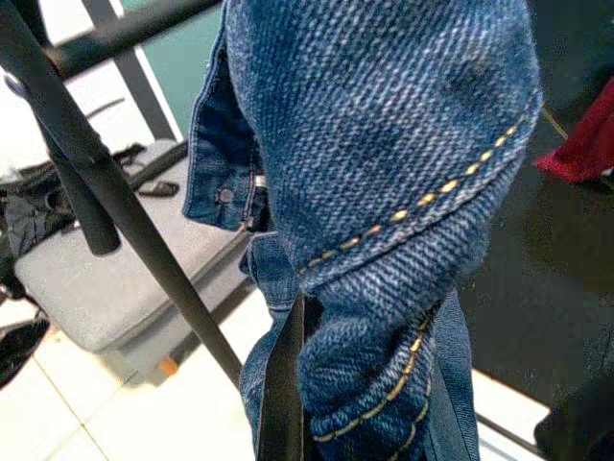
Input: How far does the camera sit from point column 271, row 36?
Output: 6.0 cm
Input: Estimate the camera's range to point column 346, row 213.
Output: 6.0 cm
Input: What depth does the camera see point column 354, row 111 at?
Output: 5.7 cm
